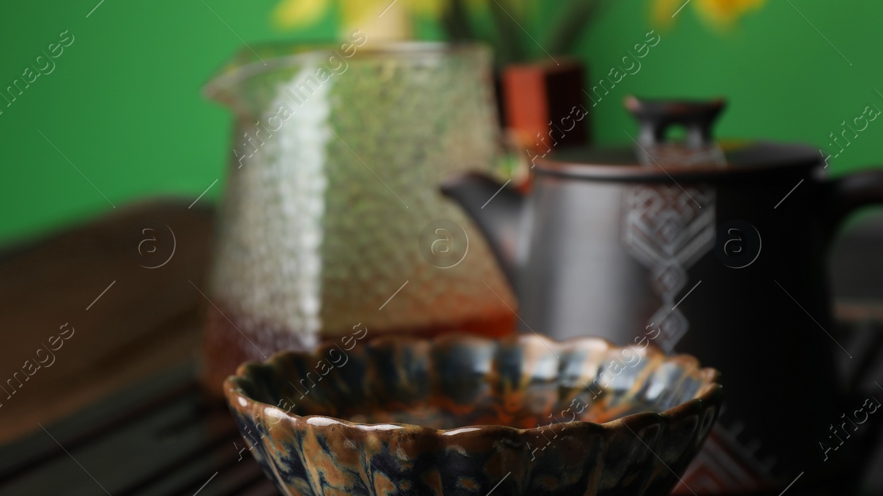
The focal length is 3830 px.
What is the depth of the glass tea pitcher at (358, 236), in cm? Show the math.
Opposite edges: (314, 46), (314, 347)
Physical size ≈ 6.3 cm
Size in pixels = 347 - 46 = 301 px
Depth = focal length * physical size / size in pixels = 3830 * 6.3 / 301 = 80.2 cm
